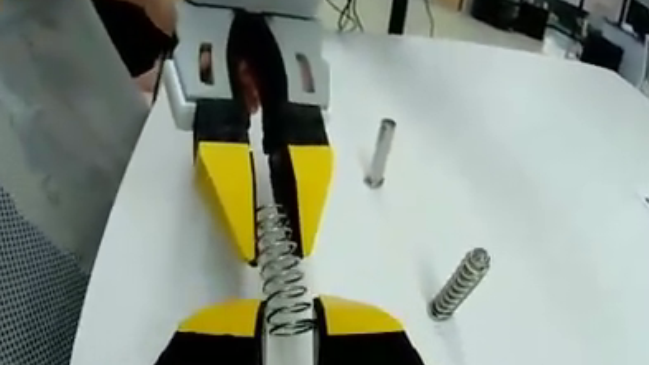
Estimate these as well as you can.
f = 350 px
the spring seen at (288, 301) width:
15 millimetres
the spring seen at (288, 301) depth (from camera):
122 millimetres
